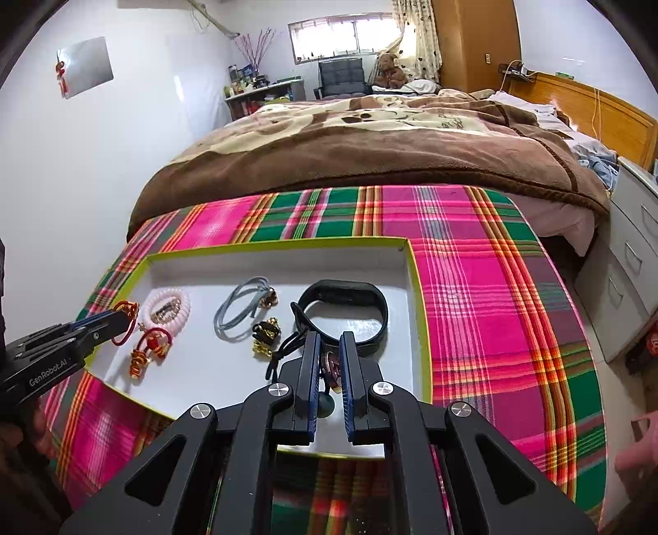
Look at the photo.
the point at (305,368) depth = 0.089 m
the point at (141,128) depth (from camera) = 1.126 m
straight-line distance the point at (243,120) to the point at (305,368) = 1.258 m
